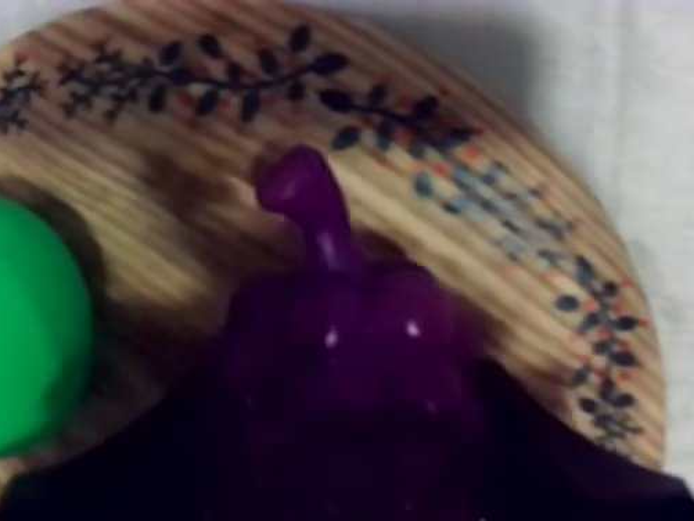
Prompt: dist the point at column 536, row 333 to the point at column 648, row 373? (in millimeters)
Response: 41 mm

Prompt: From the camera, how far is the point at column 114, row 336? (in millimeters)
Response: 140 mm

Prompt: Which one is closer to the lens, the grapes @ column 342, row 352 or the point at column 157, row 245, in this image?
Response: the grapes @ column 342, row 352

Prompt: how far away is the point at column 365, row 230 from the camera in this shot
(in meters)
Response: 0.134 m

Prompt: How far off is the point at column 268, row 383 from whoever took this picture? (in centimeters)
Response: 10.1 cm

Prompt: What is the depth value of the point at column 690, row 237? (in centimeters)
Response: 14.8 cm

